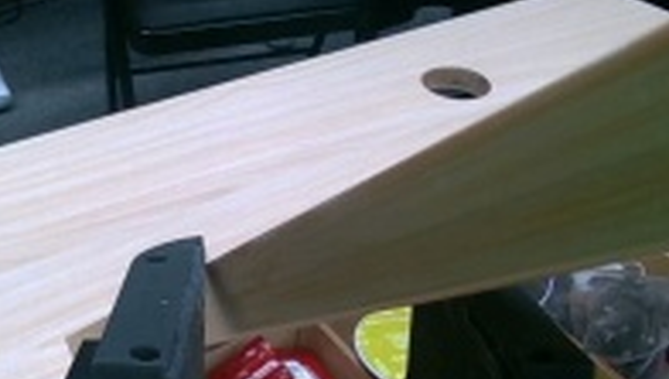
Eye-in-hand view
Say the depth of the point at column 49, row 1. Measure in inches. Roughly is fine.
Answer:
~88 in.
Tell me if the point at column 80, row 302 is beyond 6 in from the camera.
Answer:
Yes.
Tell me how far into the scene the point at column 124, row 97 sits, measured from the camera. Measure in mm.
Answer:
~1273 mm.
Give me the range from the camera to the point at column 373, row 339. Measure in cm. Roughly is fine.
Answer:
~25 cm.
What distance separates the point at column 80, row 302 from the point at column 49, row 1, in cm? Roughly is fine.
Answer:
~211 cm.
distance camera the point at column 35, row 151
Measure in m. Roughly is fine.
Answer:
~0.46 m.
